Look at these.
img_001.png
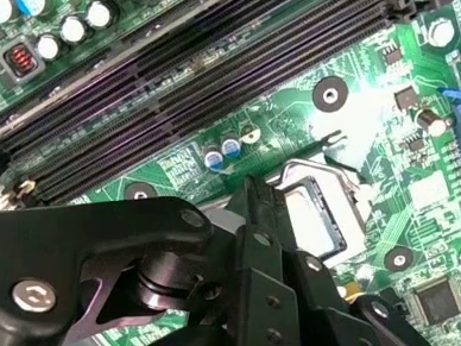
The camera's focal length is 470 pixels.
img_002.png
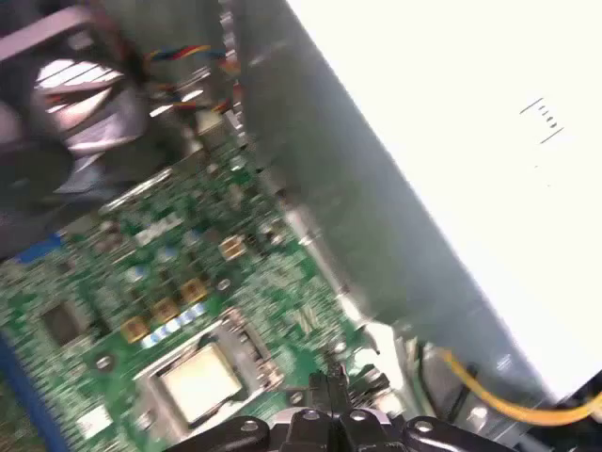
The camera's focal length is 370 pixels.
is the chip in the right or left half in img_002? left
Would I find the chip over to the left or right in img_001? right
